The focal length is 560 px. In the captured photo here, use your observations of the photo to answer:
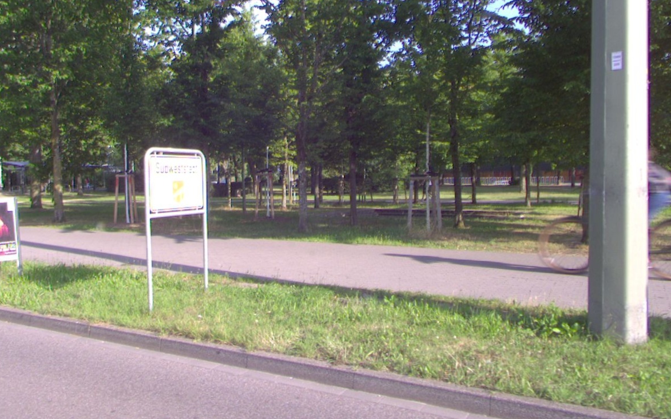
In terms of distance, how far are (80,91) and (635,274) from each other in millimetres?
18583

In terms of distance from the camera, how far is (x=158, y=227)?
1491cm

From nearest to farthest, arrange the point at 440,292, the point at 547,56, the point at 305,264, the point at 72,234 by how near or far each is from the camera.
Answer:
the point at 440,292, the point at 305,264, the point at 547,56, the point at 72,234

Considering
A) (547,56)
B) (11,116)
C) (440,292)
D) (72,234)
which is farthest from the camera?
(11,116)

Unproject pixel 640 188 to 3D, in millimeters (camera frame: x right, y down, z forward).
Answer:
(2457, -164, 4863)

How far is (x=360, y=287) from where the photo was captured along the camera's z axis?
7071mm

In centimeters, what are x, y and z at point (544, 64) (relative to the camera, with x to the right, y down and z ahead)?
(383, -259, 1081)

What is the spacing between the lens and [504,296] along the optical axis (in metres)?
6.68

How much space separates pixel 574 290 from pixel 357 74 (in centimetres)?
1013

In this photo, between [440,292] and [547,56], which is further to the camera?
[547,56]

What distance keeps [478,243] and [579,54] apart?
3700mm

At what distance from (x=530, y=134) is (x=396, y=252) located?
10.3ft

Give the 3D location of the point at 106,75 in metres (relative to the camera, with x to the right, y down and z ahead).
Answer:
(-7.34, -4.14, 17.19)

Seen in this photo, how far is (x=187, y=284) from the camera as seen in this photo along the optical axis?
7.23 meters

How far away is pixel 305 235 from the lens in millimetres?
12387

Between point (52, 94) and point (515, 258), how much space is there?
14.6m

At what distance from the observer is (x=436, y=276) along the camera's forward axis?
780cm

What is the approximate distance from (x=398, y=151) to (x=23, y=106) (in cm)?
1730

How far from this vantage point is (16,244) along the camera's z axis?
7.90m

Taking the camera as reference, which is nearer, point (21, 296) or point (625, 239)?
point (625, 239)

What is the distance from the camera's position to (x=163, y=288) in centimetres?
710

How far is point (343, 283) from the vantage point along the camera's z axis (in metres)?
7.39

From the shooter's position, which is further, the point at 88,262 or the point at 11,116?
the point at 11,116
